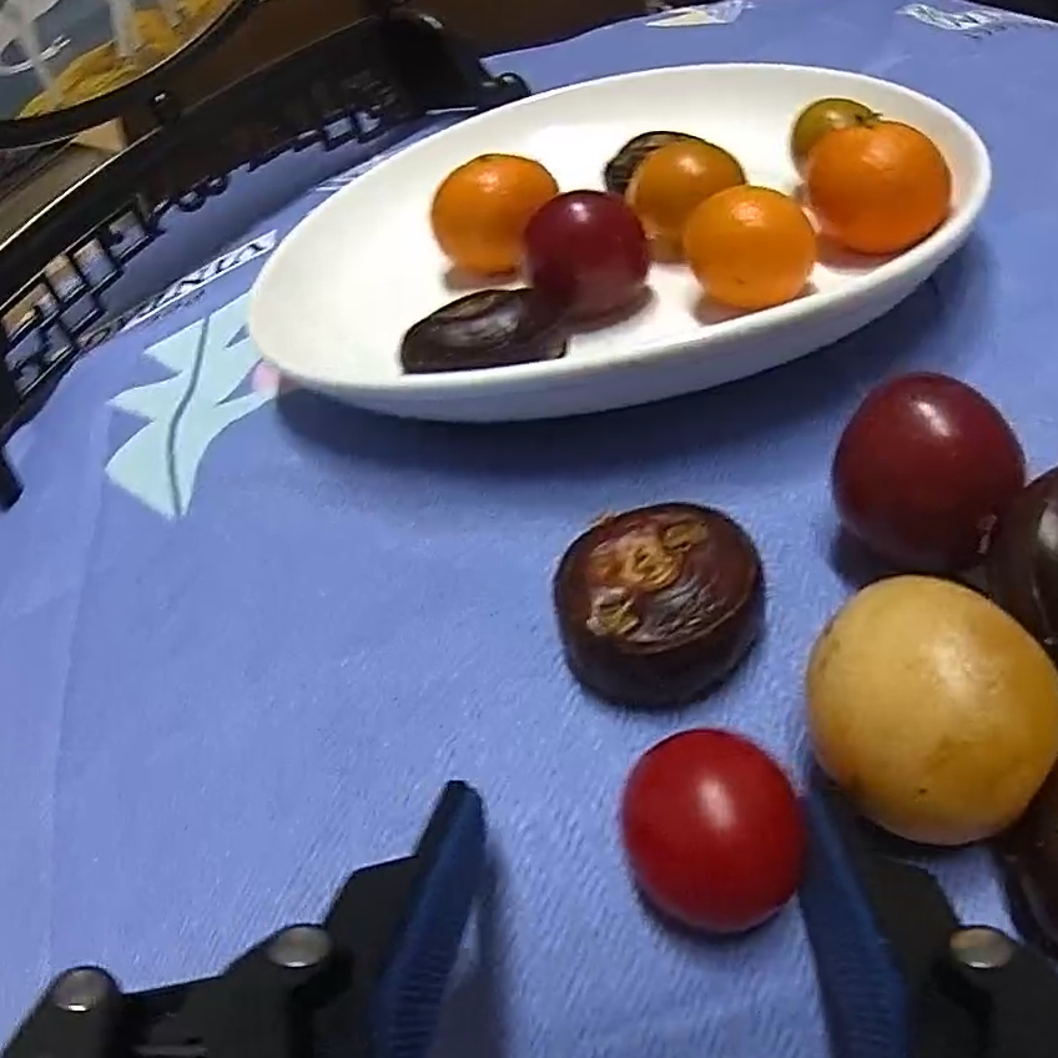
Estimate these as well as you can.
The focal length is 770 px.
quick one: does the red tomato located at <714, 835> move right or left to get to the yellow fruit located at <936, 705>? Format: JSON Answer: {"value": "right"}
Would the white oval plate located at <361, 266> have to shift to the right or to the left to be centred horizontally in the shot? Format: JSON Answer: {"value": "right"}
Given a 0.04 meters finger opening, is the red tomato located at <714, 835> too wide? Format: JSON Answer: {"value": false}
